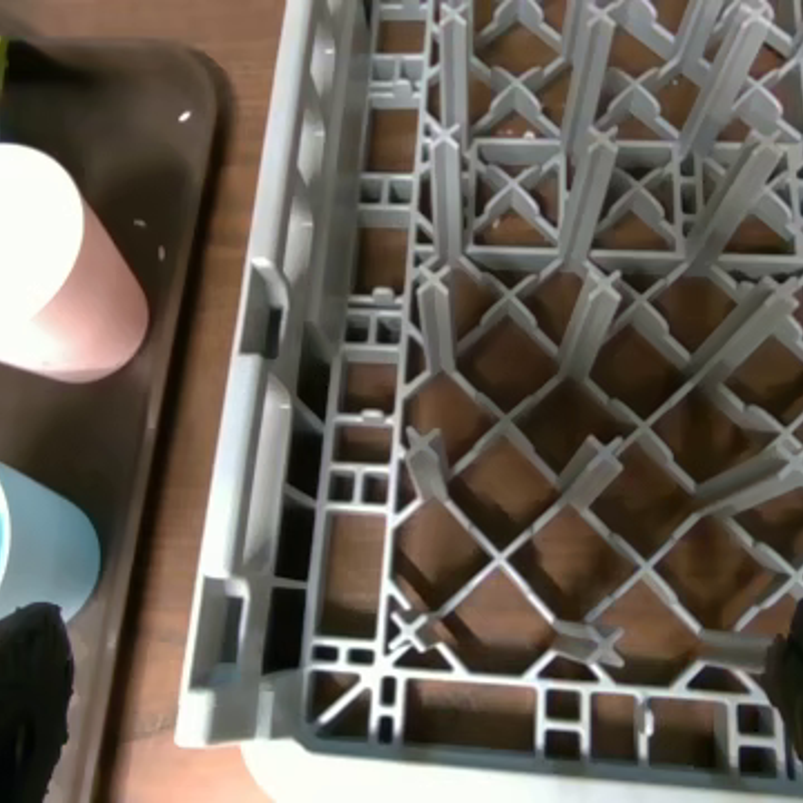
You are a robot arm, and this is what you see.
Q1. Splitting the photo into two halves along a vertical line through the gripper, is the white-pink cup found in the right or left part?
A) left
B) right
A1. A) left

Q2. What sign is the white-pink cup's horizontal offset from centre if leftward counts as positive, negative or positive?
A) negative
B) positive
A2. B) positive

